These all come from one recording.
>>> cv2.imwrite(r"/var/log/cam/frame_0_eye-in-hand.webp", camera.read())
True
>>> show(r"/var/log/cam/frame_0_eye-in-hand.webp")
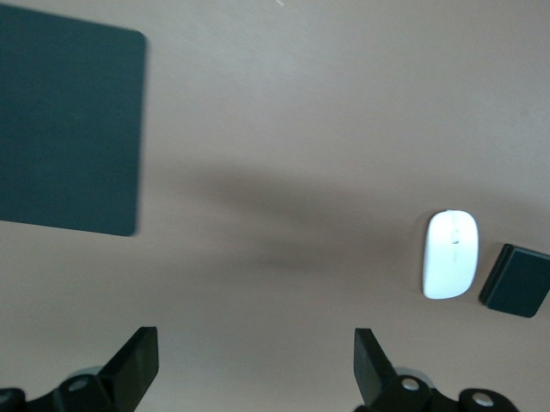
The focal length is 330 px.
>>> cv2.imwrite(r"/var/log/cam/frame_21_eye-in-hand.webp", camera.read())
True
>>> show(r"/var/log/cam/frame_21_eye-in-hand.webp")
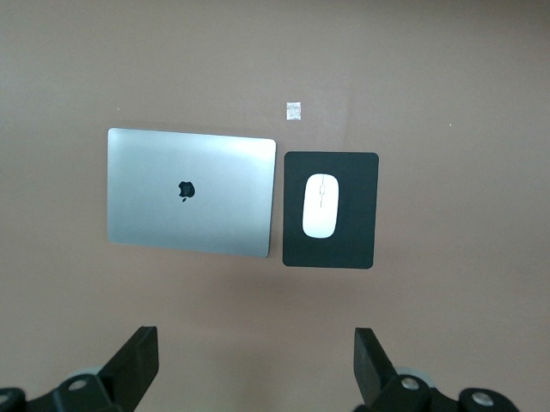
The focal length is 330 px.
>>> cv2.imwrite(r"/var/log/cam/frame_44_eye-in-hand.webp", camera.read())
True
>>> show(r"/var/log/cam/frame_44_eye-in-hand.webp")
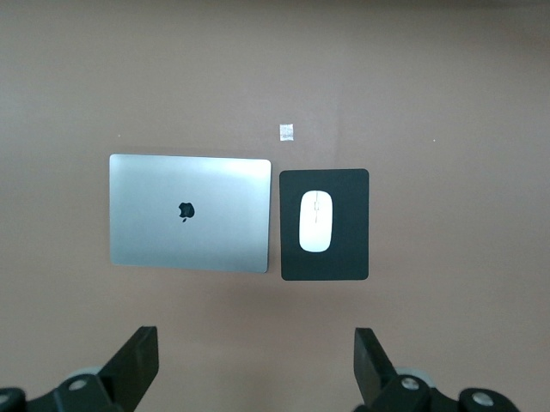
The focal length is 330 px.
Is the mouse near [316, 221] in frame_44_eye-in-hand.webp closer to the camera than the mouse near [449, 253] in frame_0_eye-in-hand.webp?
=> no
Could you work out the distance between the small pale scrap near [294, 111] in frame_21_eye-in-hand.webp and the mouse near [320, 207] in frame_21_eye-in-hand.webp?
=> 17.3cm
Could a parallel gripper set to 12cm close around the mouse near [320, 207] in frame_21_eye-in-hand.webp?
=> yes
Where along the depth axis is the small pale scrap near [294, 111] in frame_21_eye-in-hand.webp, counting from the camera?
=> 57.5cm
